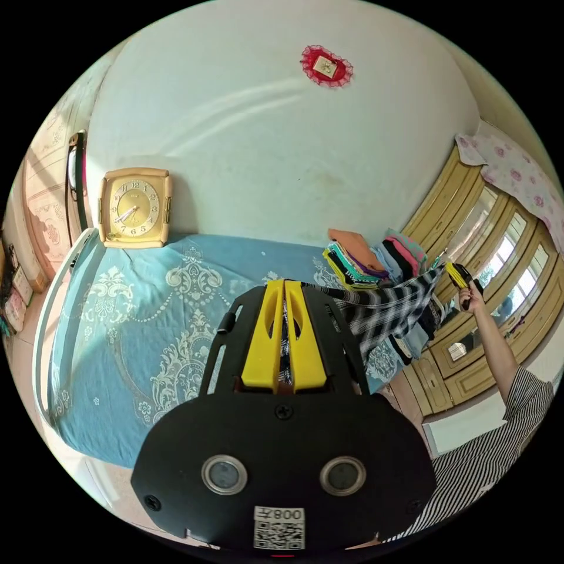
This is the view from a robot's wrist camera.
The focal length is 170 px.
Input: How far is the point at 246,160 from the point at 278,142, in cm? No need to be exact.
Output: They're about 20 cm apart.
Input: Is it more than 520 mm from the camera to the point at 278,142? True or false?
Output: True
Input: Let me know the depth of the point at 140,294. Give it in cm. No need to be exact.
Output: The depth is 60 cm.
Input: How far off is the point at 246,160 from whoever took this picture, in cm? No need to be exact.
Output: The point at 246,160 sits about 73 cm away.
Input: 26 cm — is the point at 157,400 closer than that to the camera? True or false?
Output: False
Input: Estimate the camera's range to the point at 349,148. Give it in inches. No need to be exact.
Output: 31 in or so.
